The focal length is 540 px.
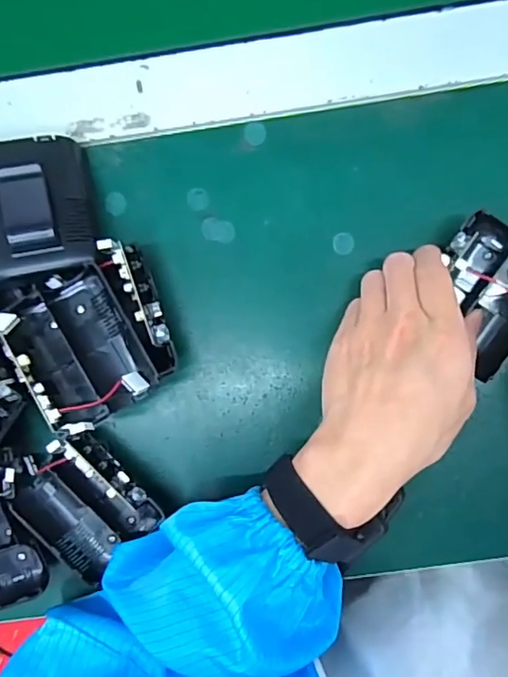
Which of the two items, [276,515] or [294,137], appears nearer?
[276,515]

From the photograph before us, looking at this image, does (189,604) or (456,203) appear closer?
(189,604)

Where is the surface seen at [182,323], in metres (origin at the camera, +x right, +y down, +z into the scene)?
(-0.045, -0.007, 0.357)

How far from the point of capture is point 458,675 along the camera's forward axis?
0.25 m

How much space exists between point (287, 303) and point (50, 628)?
9.30 inches

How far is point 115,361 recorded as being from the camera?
31.9cm

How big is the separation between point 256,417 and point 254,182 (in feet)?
0.48

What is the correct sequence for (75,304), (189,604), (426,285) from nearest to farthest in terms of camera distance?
(189,604)
(426,285)
(75,304)

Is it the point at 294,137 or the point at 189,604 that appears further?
the point at 294,137

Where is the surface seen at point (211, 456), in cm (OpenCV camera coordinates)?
(-2.8, 8.0, 35.1)

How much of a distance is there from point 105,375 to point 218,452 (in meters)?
0.09

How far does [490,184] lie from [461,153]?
2.6cm

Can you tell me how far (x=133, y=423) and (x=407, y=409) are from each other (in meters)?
0.18

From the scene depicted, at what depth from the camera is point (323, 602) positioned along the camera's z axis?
289mm

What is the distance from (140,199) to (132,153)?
0.085 ft

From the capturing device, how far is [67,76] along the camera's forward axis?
0.36 m

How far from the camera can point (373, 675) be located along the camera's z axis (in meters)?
0.26

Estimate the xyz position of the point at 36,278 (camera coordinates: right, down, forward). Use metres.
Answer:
(-0.126, -0.032, 0.332)

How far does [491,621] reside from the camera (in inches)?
11.79

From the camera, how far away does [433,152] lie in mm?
349

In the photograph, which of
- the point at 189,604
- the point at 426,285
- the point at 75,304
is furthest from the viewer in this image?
the point at 75,304

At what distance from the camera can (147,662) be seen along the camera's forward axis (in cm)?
25.7

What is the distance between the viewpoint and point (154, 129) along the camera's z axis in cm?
35.6
